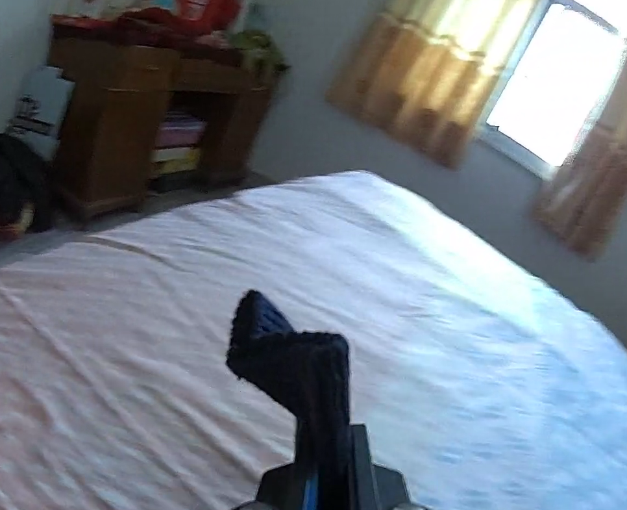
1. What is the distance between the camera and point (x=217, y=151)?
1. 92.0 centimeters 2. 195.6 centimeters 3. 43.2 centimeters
2
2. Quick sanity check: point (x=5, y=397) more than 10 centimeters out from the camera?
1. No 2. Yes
2
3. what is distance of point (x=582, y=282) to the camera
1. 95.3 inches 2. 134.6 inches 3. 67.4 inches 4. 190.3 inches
3
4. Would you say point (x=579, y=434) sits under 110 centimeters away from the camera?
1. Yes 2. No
1
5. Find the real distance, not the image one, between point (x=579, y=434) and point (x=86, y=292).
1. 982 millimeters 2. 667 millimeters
2
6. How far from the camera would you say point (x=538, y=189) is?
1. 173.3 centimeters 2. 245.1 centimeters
1
